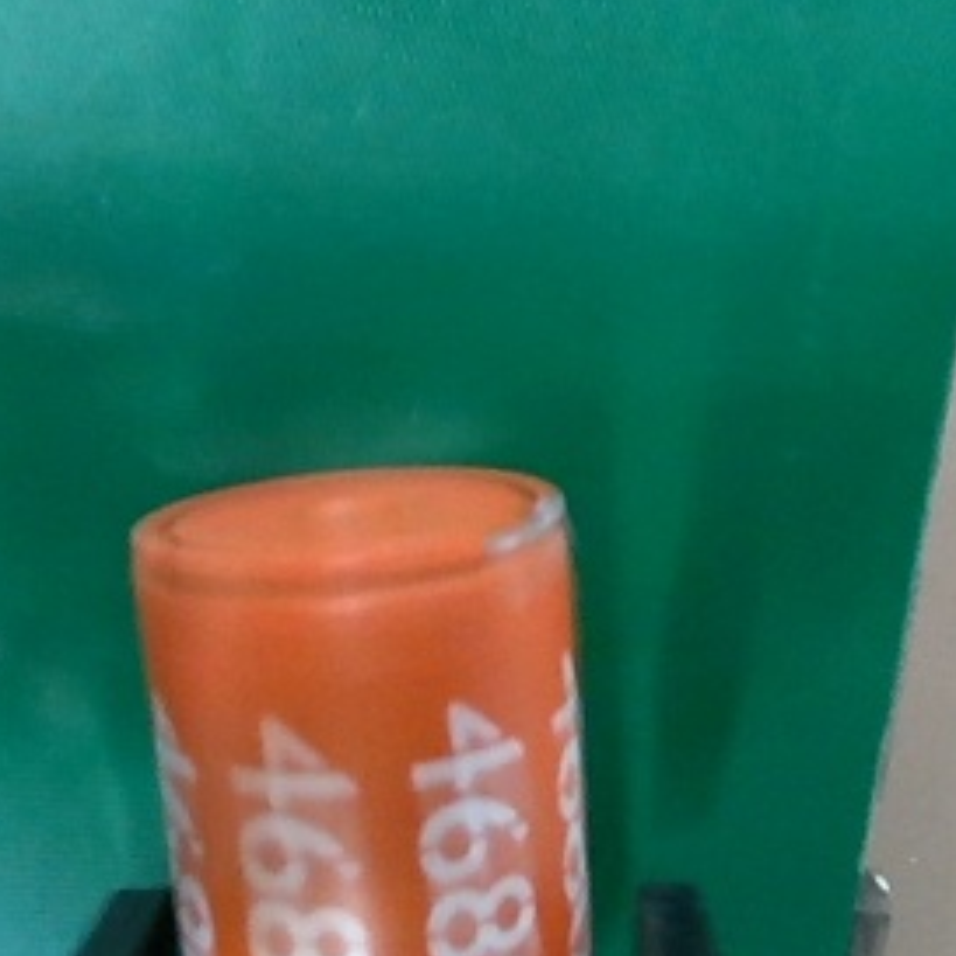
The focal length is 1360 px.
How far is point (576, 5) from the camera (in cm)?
15.4
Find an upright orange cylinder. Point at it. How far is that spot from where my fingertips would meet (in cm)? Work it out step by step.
Where the fingertips would meet: pixel (409, 955), depth ≈ 16.4 cm
Upright orange cylinder: pixel (372, 852), depth ≈ 12.1 cm
Ahead = object depth − fingertip depth = 12.1 − 16.4 = -4.3 cm
Right of the fingertips ≈ -0.1 cm
Down from the fingertips ≈ -2.6 cm
Straight-line distance = √(ahead² + right² + down²) = √((-4.3)² + (-0.1)² + (-2.6)²) = 5.0 cm
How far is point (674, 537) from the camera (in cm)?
16.6
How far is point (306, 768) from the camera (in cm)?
12.0
